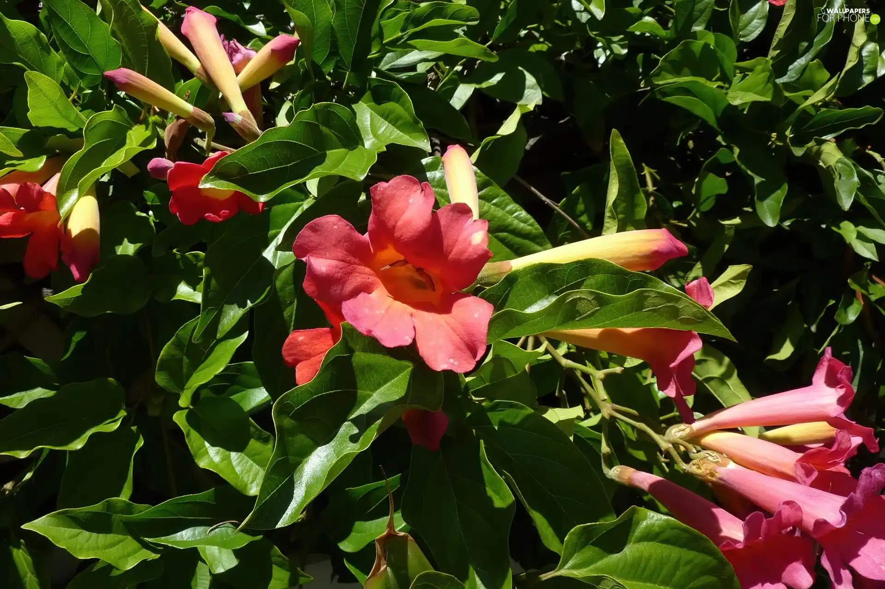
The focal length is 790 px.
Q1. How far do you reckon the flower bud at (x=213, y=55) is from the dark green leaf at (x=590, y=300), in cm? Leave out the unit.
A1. 16.7

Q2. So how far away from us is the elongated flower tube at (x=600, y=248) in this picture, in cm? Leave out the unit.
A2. 25.4

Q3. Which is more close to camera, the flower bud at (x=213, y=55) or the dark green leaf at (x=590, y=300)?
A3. dark green leaf

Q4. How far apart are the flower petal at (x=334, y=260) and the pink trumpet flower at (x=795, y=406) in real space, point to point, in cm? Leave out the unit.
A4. 18.0

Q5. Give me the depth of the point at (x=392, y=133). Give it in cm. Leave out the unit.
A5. 28.9

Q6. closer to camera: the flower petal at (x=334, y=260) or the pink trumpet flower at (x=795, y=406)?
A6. flower petal

